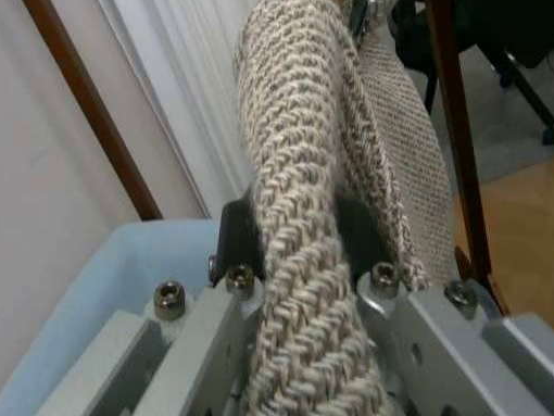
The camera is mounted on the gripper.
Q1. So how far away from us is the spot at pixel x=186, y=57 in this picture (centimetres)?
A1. about 108.5 centimetres

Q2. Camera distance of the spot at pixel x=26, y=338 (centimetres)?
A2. about 62.1 centimetres

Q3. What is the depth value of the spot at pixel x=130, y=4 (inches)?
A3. about 40.1 inches

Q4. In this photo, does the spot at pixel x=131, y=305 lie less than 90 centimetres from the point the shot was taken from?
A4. yes

